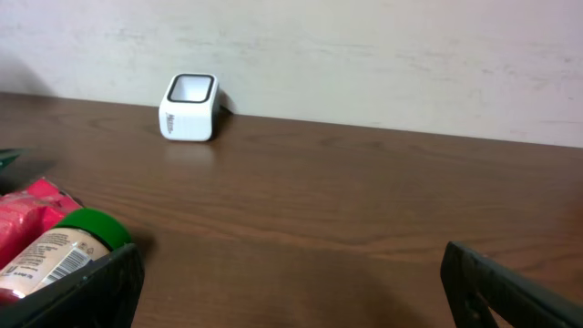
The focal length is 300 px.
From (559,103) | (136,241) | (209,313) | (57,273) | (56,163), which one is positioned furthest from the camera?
(559,103)

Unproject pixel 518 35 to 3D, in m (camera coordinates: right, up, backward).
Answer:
(0.375, 0.208, -0.477)

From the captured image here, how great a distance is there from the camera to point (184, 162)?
17.76 inches

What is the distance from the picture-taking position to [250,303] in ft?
0.848

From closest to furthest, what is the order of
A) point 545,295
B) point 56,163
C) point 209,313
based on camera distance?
point 545,295 < point 209,313 < point 56,163

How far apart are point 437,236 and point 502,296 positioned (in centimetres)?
29.9

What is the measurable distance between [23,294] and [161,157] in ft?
0.948

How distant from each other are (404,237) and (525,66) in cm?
40.3

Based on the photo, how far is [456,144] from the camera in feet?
1.780

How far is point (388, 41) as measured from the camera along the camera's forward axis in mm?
510

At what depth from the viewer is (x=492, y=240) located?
1.107 ft

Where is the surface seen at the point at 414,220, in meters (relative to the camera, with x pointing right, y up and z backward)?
(0.155, -0.070, -0.361)

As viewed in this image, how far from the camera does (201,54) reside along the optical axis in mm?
567

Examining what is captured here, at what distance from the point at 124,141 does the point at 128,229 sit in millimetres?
228

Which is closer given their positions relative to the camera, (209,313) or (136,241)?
(209,313)

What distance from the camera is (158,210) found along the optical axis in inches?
14.00

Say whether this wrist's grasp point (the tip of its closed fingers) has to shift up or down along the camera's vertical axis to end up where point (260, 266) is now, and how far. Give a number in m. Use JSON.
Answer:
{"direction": "down", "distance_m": 0.068}

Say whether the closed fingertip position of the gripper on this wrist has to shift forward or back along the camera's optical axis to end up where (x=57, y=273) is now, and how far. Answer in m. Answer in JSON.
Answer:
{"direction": "forward", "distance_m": 0.109}

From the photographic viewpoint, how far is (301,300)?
263 mm

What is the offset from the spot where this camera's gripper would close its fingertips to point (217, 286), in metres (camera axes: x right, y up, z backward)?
(-0.066, -0.079, -0.177)

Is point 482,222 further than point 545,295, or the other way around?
point 482,222

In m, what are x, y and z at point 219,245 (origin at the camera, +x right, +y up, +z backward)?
(-0.073, -0.088, -0.313)

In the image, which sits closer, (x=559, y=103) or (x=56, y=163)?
(x=56, y=163)

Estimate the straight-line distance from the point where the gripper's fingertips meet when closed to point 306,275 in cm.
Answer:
20.7

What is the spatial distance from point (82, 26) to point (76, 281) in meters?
0.683

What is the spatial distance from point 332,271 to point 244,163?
8.90 inches

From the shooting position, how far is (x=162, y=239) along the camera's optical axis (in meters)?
0.317
